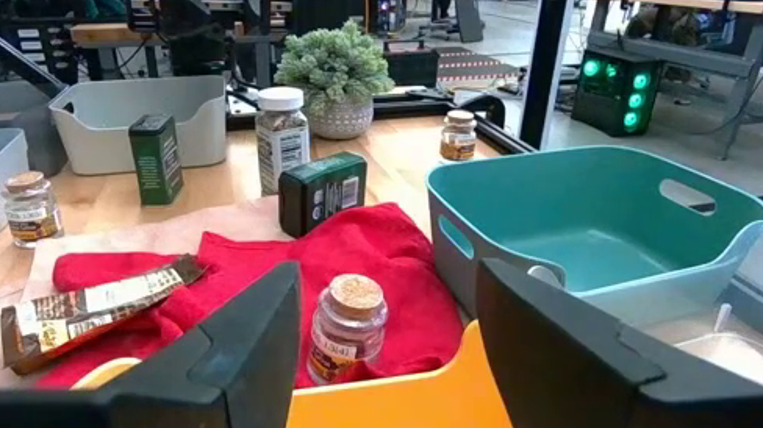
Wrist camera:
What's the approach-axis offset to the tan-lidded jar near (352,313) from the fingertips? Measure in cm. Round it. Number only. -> 14
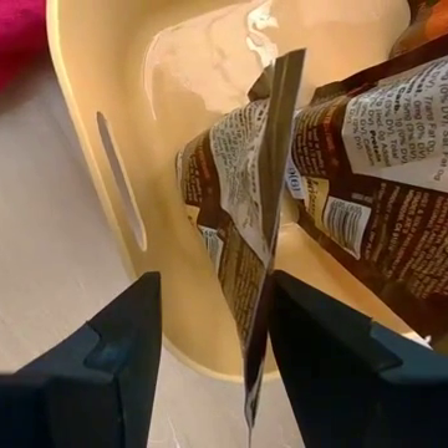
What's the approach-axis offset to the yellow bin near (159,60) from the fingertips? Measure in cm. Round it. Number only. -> 10
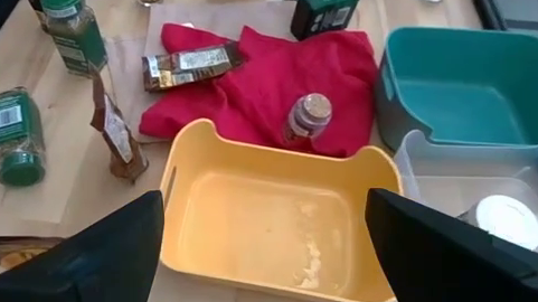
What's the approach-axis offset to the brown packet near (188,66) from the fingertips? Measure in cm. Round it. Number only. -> 36
